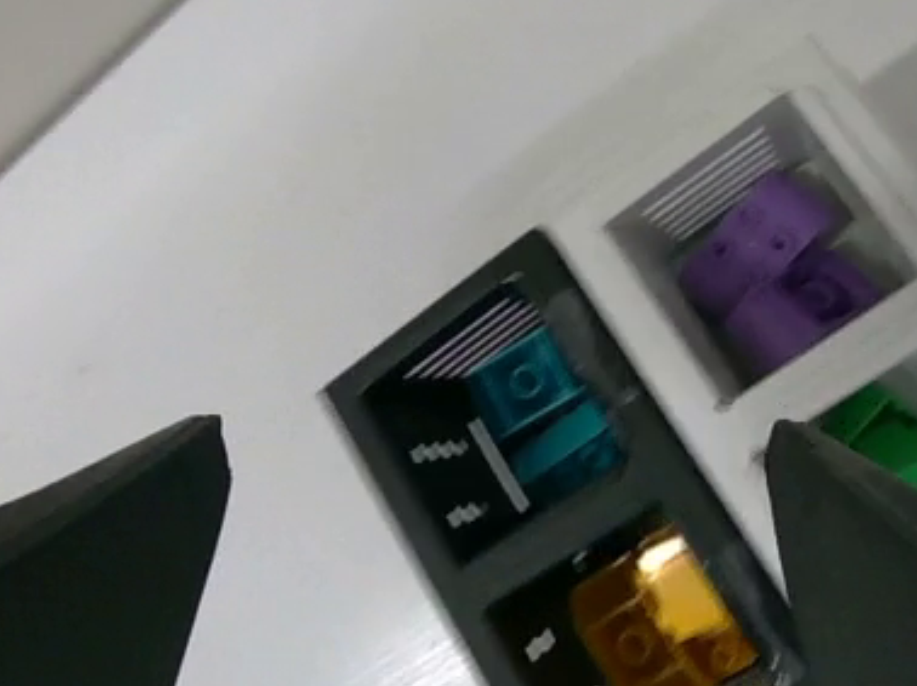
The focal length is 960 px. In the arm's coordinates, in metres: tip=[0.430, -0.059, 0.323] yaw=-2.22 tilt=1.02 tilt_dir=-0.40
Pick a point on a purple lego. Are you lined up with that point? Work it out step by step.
Purple lego: at (755, 243)
Going straight down, the gripper lands at: (721, 430)
Offset right in the picture ≈ 0.001 m
Offset up in the picture ≈ 0.072 m
Picture right, in the arm's axes = (cos(yaw), sin(yaw)) = (cos(-2.22), sin(-2.22)) = (-0.605, -0.797)
Picture up, in the arm's axes = (-sin(yaw), cos(yaw)) = (0.797, -0.605)
Move = offset right × picture right + offset up × picture up = 0.001 × (-0.605, -0.797) + 0.072 × (0.797, -0.605) = (0.057, -0.044) m
New position = tip + move = (0.430, -0.059) + (0.057, -0.044) = (0.487, -0.103) m
Length of the move = √(0.057² + (-0.044)²) = 0.072 m
Lined up (within 0.02 m)? 0.072 ≥ 0.02, so no
